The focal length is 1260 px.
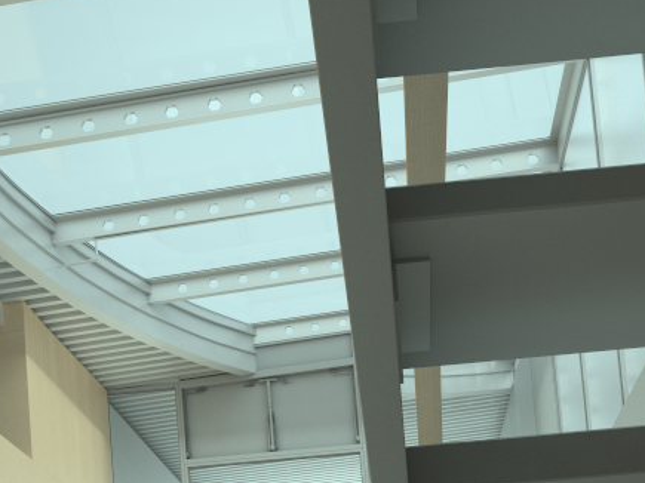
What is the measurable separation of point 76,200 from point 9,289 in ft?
3.25

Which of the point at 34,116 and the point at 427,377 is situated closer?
the point at 427,377

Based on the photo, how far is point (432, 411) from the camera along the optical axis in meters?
4.03

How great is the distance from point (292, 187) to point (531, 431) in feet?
14.0

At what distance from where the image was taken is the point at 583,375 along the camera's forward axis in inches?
412

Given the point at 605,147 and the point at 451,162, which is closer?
the point at 605,147

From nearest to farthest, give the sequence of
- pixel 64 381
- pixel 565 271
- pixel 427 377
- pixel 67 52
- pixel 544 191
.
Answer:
pixel 544 191, pixel 565 271, pixel 427 377, pixel 67 52, pixel 64 381

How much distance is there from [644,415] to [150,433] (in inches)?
299

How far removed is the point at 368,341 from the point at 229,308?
12581 millimetres

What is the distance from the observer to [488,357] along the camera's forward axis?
183 cm

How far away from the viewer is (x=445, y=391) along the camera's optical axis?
14.1 meters

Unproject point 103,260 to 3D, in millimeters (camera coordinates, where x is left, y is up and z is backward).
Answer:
(1999, -189, -12211)

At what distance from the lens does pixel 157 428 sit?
46.6 ft

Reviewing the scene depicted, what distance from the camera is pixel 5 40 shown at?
8994 millimetres

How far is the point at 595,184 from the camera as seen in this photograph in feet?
4.62

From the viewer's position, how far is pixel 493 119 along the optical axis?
10.9 metres

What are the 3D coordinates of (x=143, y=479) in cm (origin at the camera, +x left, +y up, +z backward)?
(200, -252, -1399)

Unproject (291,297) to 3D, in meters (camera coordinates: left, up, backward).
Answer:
(0.33, -0.57, -13.89)

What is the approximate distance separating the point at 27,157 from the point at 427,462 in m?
8.95

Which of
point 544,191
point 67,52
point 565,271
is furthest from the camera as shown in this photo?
point 67,52

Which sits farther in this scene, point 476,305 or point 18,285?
point 18,285

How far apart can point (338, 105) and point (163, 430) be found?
1328cm

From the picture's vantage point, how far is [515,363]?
14178 mm
